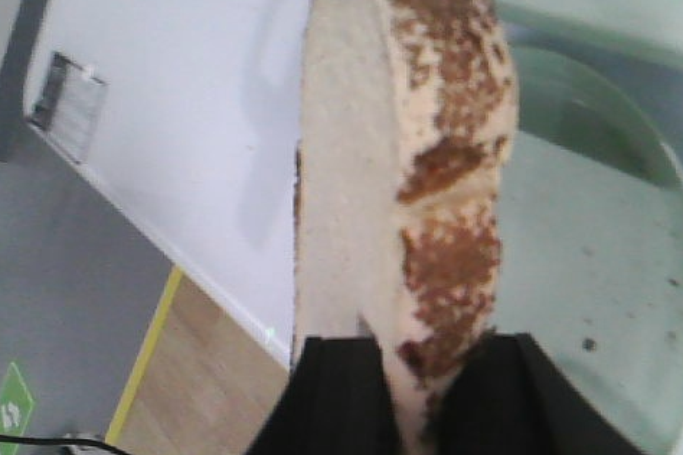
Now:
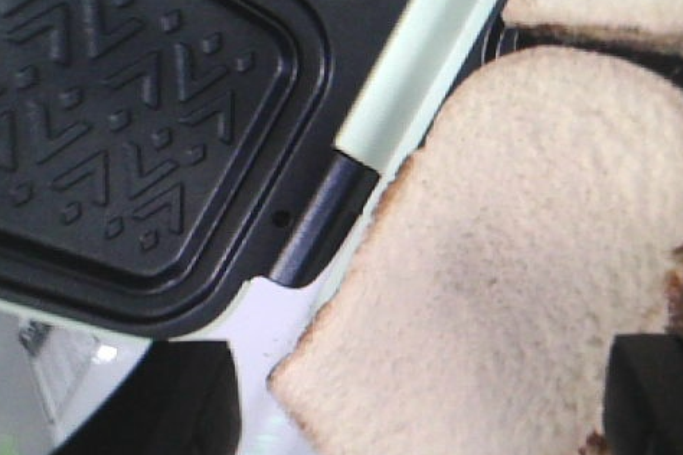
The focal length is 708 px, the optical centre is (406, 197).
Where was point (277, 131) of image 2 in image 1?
out of view
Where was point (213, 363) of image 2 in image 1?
on the gripper
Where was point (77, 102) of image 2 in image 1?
out of view
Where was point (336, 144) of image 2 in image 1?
out of view
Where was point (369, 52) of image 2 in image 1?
out of view
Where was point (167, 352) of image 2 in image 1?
on the gripper
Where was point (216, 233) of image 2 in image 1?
out of view
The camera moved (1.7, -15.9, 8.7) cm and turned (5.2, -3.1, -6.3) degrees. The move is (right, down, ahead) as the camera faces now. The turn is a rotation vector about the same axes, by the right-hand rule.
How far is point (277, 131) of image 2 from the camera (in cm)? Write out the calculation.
Same point in image 1: out of view, so can't triangulate
Estimated depth ≈ 23.8 cm
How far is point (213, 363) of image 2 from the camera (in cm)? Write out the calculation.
Same point in image 1: it moves with the camera, so can't triangulate
Estimated depth ≈ 10.2 cm
